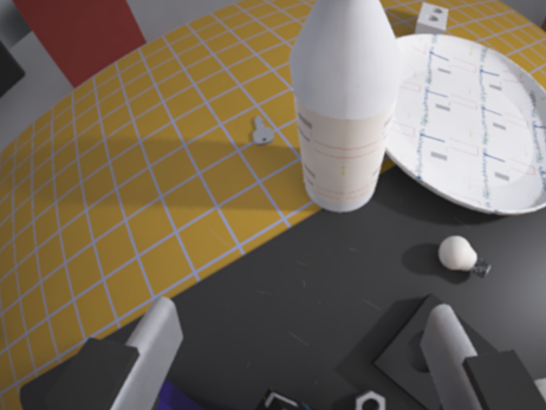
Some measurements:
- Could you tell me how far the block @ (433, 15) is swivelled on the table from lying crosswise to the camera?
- about 65 deg
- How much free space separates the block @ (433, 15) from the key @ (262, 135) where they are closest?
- about 23 centimetres
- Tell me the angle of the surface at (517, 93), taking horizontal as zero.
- about 21 deg
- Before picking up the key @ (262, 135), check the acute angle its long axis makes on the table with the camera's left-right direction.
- about 77 deg
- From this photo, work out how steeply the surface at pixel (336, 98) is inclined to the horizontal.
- about 90 deg
